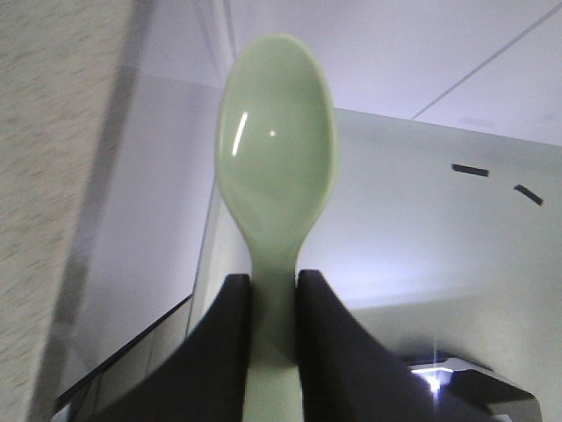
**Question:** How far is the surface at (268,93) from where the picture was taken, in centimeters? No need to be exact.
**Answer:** roughly 14 cm

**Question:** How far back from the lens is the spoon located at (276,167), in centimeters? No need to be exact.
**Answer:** roughly 14 cm

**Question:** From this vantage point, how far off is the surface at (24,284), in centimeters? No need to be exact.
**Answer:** roughly 25 cm

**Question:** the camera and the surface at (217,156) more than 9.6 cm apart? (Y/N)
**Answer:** Y

